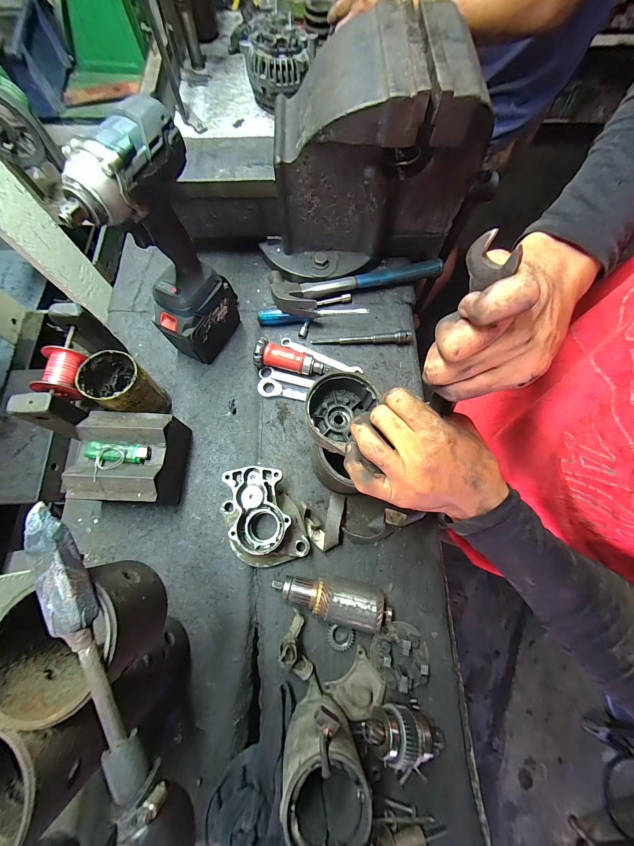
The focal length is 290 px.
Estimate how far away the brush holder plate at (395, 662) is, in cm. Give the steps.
Edges: (385, 625), (424, 685)
Physical span across the view ≈ 9.5 cm
Apparent span = √((424 - 385)² + (685 - 625)²) = 72 px
Distance = focal length × physical span / apparent span = 290 × 9.5 / 72 = 38.3 cm
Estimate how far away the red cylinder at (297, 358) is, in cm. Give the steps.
Edges: (255, 346), (330, 371)
Physical span across the view ≈ 13.6 cm
Apparent span = √((330 - 255)² + (371 - 346)²) = 79 px
Distance = focal length × physical span / apparent span = 290 × 13.6 / 79 = 49.9 cm
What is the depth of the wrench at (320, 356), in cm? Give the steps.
Edges: (281, 340), (362, 373)
Physical span across the view ≈ 15.9 cm
Apparent span = √((362 - 281)² + (373 - 340)²) = 87 px
Distance = focal length × physical span / apparent span = 290 × 15.9 / 87 = 53.0 cm
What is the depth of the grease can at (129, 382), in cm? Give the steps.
Edges: (75, 385), (168, 395)
Physical span across the view ≈ 14.1 cm
Apparent span = √((168 - 75)² + (395 - 385)²) = 94 px
Distance = focal length × physical span / apparent span = 290 × 14.1 / 94 = 43.5 cm
